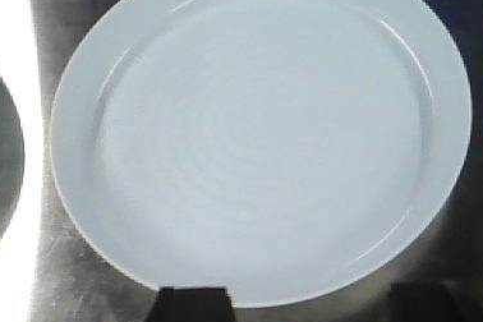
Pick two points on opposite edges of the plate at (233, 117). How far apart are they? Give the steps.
Actual span ≈ 18.5 cm
Endpoints: (62, 79), (459, 168)
Span in pixels = √((459 - 62)² + (168 - 79)²) = 407 px
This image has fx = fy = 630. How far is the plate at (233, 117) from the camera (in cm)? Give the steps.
Depth = focal length × actual span / span in pixels = 630 × 18.5 / 407 = 28.6 cm
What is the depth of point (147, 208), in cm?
27.8
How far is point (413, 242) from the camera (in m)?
0.27
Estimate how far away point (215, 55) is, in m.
0.32
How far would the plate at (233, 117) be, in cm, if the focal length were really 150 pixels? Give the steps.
Depth = focal length × actual span / span in pixels = 150 × 18.5 / 407 = 6.8 cm
